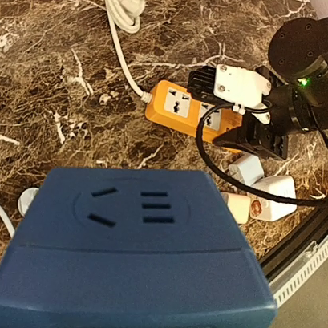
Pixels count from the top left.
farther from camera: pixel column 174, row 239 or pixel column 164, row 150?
pixel column 164, row 150
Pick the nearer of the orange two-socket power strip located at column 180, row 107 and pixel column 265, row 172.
orange two-socket power strip located at column 180, row 107
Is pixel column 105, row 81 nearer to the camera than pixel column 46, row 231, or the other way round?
pixel column 46, row 231
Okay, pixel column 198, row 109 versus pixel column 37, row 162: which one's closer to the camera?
pixel column 37, row 162
